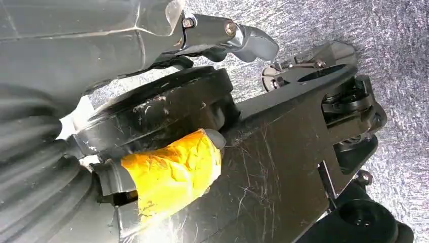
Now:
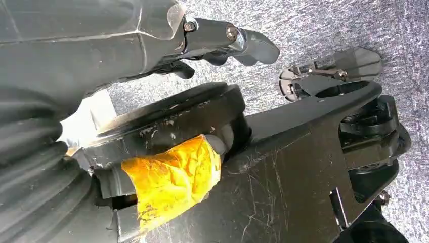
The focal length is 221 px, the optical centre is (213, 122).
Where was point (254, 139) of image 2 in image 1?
[244, 116]
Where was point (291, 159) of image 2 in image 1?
[280, 133]
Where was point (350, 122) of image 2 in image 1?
[331, 102]
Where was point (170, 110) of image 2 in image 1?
[162, 88]
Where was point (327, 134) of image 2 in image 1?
[311, 110]
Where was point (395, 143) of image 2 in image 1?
[373, 117]
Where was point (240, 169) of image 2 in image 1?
[233, 143]
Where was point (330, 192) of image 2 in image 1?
[318, 165]
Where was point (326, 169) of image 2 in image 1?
[312, 143]
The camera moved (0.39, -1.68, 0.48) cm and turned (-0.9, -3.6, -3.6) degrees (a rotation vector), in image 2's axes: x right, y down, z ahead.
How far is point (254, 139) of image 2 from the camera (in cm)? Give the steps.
Same point in image 1: (244, 116)
Lens distortion: small
Without the rotation = (244, 116) rotated by (0.9, 3.6, 3.6) degrees = (259, 115)
Disparity in y = 115 - 139 = -24 px
Pixels from centre = 115 - 122 = -7 px
Depth = (focal length * move down - pixels from centre * move ahead) / disparity = (221 * (-1.68) - (-7) * 0.48) / (-24) = (-371.28 - (-3.36)) / (-24) = -367.92 / (-24) = 15.3 cm
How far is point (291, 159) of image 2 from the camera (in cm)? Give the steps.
Same point in image 1: (280, 133)
Lens distortion: small
Without the rotation = (280, 133) rotated by (0.9, 3.6, 3.6) degrees = (295, 134)
Disparity in y = 134 - 159 = -25 px
Pixels from centre = 134 - 122 = 12 px
Depth = (focal length * move down - pixels from centre * move ahead) / disparity = (221 * (-1.68) - 12 * 0.48) / (-25) = (-371.28 - 5.76) / (-25) = -377.04 / (-25) = 15.1 cm
